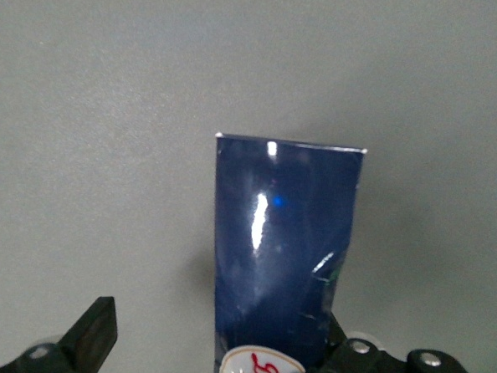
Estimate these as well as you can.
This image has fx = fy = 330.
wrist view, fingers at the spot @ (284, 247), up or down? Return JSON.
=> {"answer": "up"}
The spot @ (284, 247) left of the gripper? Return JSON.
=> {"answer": false}
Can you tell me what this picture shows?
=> A shiny dark blue package with a white patch and red marking at the bottom edge sits near black gripper fingers against a plain grey surface.
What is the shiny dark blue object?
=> A glossy package, possibly a tube
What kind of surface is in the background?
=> It is a plain, smooth grey surface.
